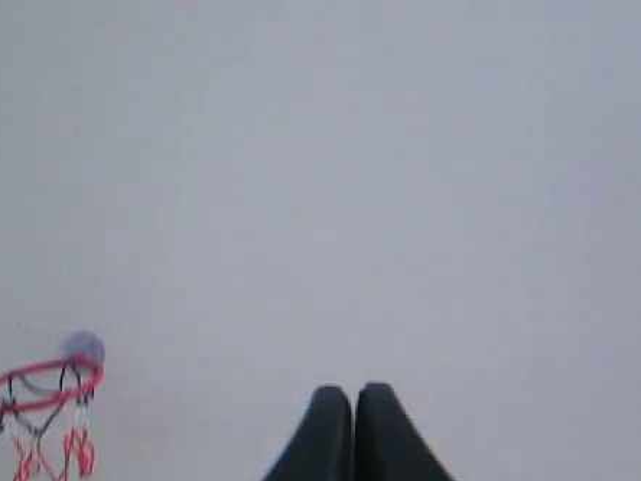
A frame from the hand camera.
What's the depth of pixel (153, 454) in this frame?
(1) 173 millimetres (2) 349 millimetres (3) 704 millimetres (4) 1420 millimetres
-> (3) 704 millimetres
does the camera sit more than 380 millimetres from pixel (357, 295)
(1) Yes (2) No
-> (1) Yes
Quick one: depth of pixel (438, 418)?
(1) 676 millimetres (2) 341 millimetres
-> (1) 676 millimetres
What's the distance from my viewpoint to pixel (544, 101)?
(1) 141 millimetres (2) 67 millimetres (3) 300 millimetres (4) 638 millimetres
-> (4) 638 millimetres
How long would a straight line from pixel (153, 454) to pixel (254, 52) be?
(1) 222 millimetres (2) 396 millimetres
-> (2) 396 millimetres
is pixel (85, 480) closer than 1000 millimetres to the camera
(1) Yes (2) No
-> (1) Yes
